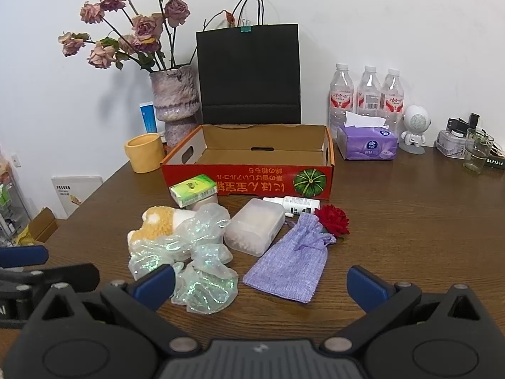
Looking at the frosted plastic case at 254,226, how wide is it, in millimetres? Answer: 67 millimetres
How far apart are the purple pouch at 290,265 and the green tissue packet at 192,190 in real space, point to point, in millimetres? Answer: 187 millimetres
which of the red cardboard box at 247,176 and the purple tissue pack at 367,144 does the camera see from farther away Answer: the purple tissue pack
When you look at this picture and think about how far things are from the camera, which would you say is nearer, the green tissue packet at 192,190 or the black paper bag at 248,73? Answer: the green tissue packet
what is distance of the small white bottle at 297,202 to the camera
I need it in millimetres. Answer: 434 millimetres
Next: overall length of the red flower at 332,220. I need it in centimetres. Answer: 6.0 centimetres
